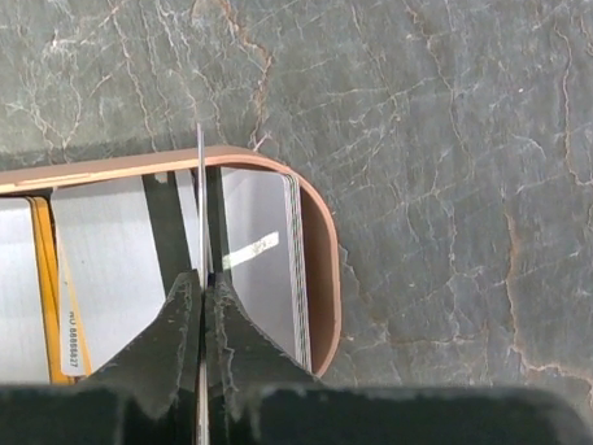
**Could you estimate how far the spot at pixel (319, 183) is from the camera (m)? Number only.**
0.245

**So how far away from us is the spot at pixel (328, 5) in this picture (m)? Number only.**
0.228

**How far away from the viewer does the spot at pixel (136, 5) sit (m)? Number only.**
0.210

**How far away from the viewer does the spot at pixel (583, 144) sit (m)? Number only.**
0.269

